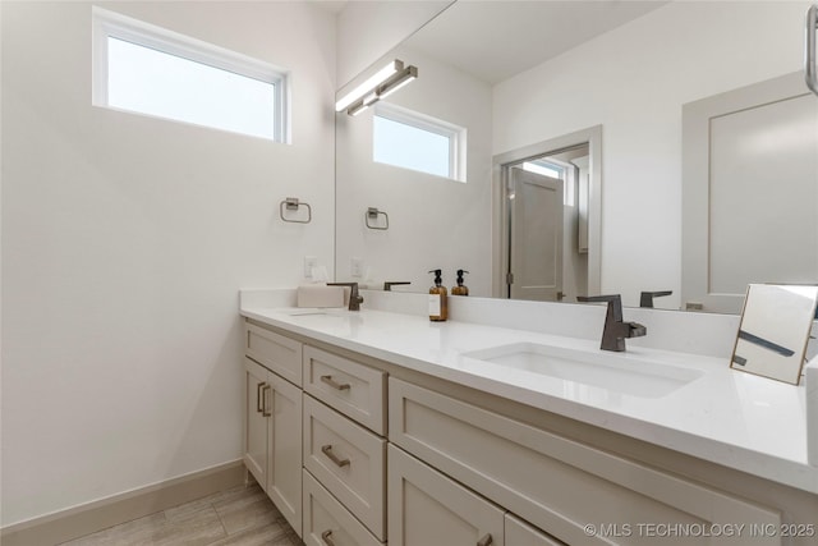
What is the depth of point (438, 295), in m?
1.561
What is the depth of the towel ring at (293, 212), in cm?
209.3
